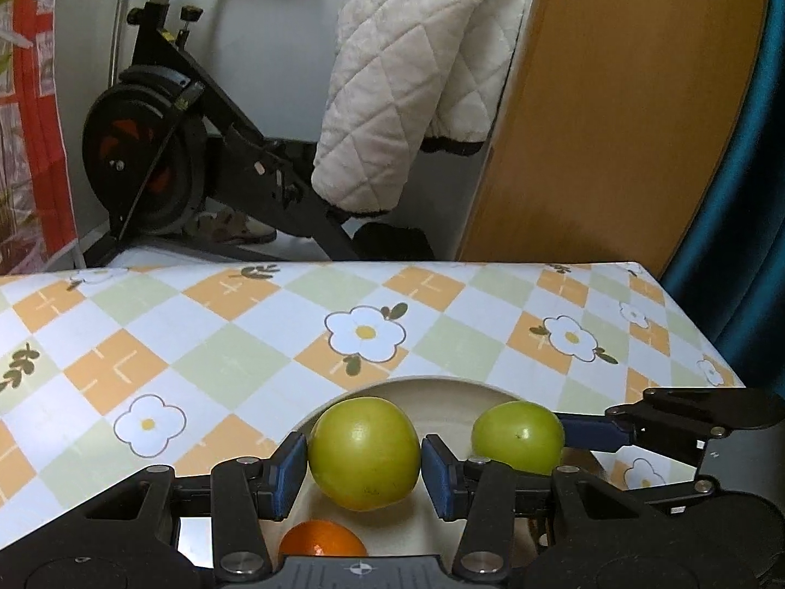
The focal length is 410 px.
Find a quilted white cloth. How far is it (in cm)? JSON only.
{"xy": [424, 56], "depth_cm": 49.0}
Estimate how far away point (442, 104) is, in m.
0.58
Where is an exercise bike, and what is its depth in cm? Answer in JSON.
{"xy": [154, 164], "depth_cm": 89.7}
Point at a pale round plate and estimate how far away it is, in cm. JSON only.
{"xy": [439, 406], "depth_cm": 22.7}
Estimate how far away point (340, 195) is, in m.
0.66
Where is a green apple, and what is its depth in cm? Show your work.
Location: (363, 445)
Edge pixels: (351, 398), (376, 508)
Size in the image = √((376 - 351)² + (508 - 398)²) = 113 px
True size ≈ 4.3 cm
Depth = focal length · true size / size in the image = 410 · 4.3 / 113 = 15.6 cm
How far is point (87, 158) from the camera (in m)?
0.93
